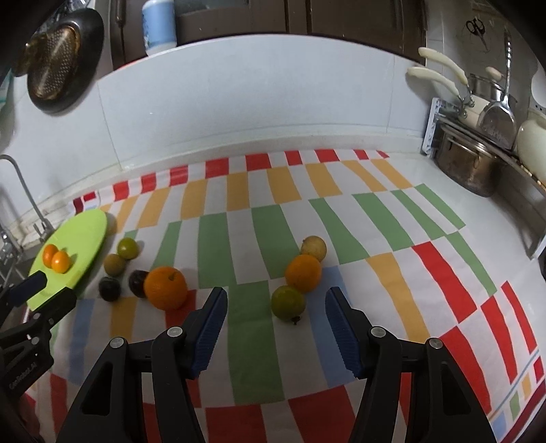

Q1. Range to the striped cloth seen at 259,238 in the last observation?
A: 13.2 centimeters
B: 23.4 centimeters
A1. B: 23.4 centimeters

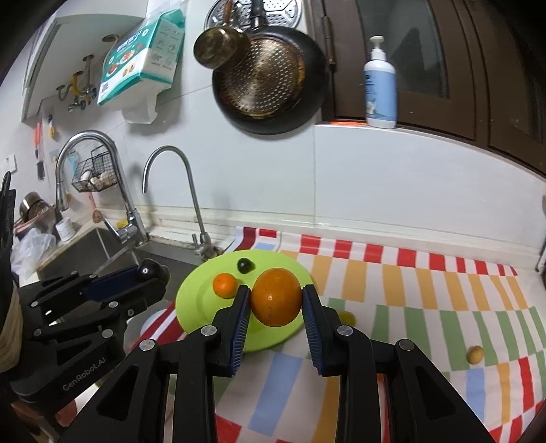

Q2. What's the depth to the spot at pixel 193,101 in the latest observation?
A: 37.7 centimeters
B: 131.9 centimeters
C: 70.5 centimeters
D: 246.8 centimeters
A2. A: 37.7 centimeters

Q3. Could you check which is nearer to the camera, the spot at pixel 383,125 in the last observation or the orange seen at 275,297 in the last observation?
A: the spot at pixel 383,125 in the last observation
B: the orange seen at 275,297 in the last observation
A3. B: the orange seen at 275,297 in the last observation

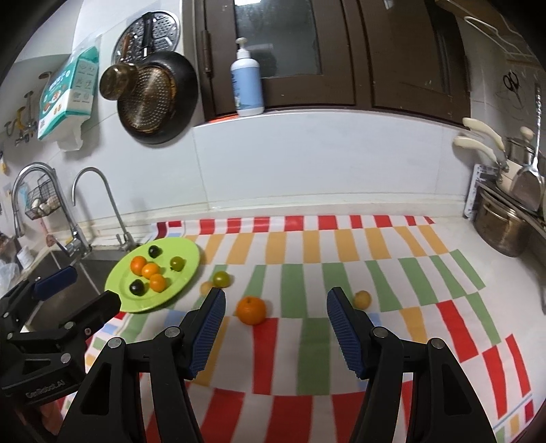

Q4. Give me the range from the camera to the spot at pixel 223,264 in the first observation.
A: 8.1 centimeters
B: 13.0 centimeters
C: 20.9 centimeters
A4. C: 20.9 centimeters

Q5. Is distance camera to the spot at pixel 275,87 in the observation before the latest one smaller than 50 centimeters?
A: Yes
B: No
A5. A: Yes

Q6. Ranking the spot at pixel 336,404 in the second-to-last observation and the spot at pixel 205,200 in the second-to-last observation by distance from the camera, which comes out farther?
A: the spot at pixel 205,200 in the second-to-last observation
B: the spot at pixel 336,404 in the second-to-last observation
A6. A: the spot at pixel 205,200 in the second-to-last observation

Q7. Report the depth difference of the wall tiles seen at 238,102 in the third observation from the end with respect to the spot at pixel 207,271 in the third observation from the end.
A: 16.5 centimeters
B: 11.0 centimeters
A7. B: 11.0 centimeters

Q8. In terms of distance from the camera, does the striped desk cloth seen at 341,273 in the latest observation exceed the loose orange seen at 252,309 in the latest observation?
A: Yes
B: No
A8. A: Yes

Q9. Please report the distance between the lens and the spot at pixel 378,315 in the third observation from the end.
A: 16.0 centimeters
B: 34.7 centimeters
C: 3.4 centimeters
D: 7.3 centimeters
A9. A: 16.0 centimeters

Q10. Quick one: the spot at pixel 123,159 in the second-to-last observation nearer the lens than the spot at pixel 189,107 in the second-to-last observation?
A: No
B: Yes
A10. A: No

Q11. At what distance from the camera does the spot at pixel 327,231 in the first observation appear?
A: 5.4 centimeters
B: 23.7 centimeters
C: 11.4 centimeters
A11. B: 23.7 centimeters

